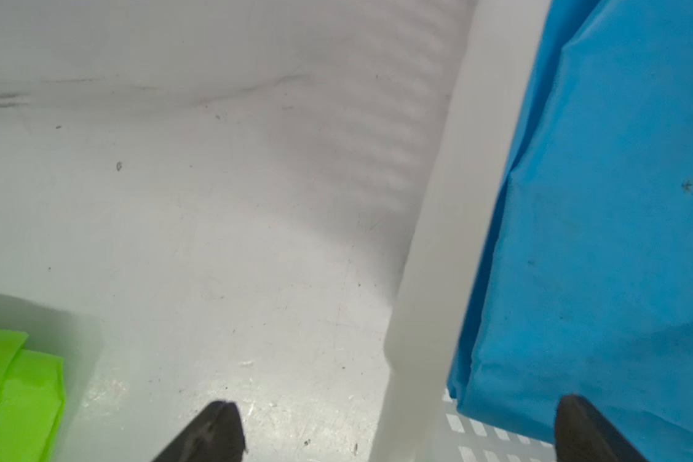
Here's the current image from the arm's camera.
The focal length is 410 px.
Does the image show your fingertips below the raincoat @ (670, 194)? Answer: Yes.
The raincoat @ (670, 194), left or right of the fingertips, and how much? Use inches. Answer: 5.6 inches right.
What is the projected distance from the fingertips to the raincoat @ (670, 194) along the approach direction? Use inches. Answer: Roughly 4.4 inches.
